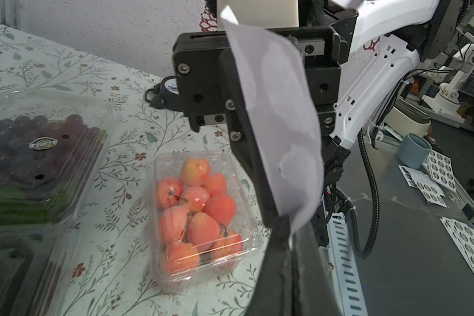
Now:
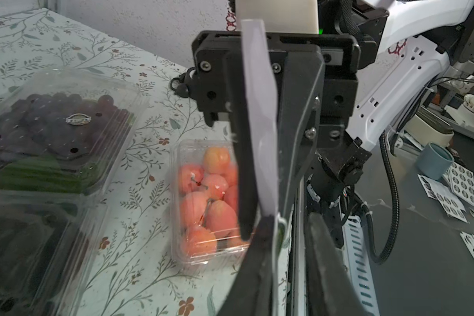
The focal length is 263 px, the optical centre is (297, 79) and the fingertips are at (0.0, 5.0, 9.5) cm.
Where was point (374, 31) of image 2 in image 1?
[345, 31]
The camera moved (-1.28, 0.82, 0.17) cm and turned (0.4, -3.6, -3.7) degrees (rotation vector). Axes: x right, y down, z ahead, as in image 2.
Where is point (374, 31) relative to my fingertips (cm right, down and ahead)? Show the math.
Match in image 1: (345, 31)
Lens distortion: small
Without the rotation = (345, 31) rotated by (-0.4, 3.6, 3.7) degrees = (365, 36)
Parallax in x = 365 − 374 = -9 px, too small to triangulate
Depth ≈ 25.8 cm
Right of the camera ≈ 7.6 cm
Down from the camera ≈ -4.4 cm
From the fingertips = (right, down, depth) − fingertips = (7.6, -4.4, 25.8) − (0.0, 5.0, 9.5) = (7.6, -9.4, 16.3) cm
Between the fingers? no
